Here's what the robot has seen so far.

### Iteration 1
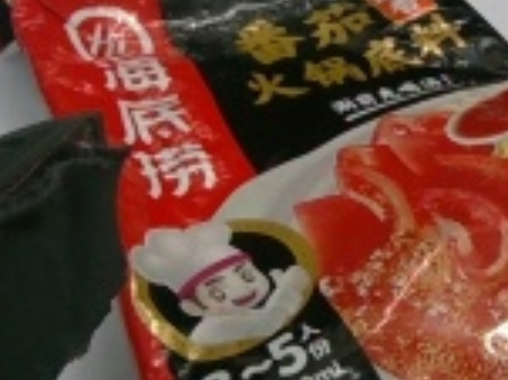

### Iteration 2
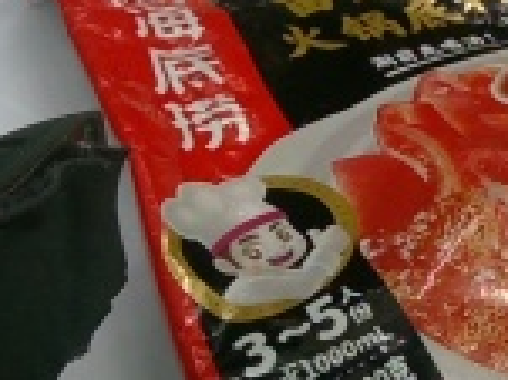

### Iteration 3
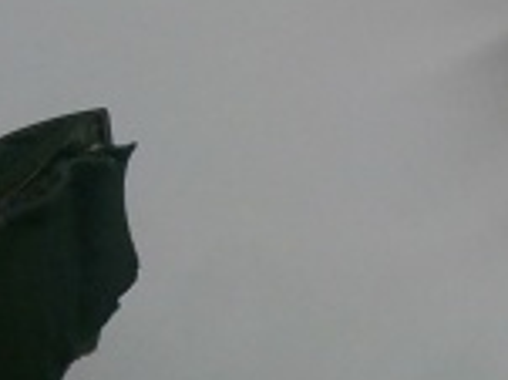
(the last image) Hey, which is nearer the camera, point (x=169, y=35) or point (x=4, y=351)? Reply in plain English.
That's point (x=4, y=351).
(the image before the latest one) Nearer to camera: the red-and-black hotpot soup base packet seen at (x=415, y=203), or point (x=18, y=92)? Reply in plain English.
That's the red-and-black hotpot soup base packet seen at (x=415, y=203).
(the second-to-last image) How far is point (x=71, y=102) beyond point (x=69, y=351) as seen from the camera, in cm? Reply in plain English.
It's 13.1 centimeters deeper.
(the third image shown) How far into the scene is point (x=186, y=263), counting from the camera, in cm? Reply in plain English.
It's roughly 22.4 centimeters from the lens.
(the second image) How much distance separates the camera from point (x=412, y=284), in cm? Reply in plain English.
I'd estimate 13.5 centimeters.
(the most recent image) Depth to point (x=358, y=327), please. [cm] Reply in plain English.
Estimated at 21.2 centimeters.
